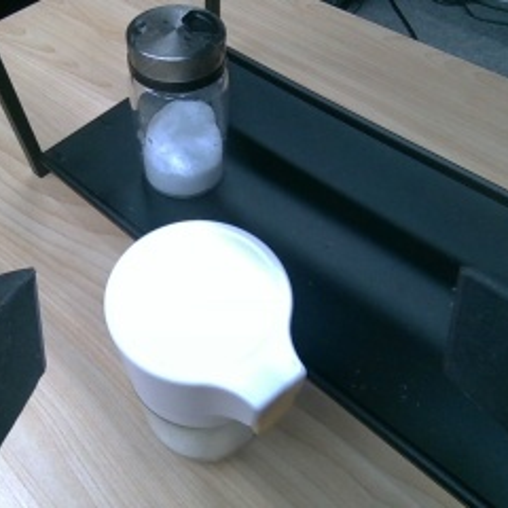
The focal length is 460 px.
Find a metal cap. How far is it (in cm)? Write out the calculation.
Location: (174, 34)
Opposite edges: (128, 46), (225, 46)
Apparent size = 225 - 128 = 97 px
Actual size ≈ 5.1 cm
Distance = focal length × actual size / apparent size = 460 × 5.1 / 97 = 24.2 cm
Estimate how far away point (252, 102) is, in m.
0.38
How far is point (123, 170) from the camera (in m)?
0.34
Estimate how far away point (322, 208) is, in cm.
31.3
